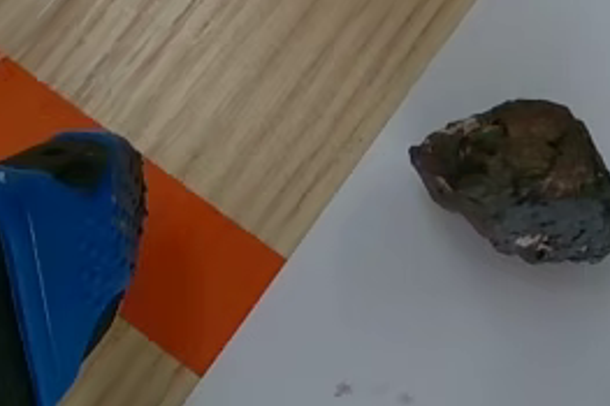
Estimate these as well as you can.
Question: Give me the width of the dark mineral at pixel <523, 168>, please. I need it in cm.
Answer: Probably around 1.9 cm.

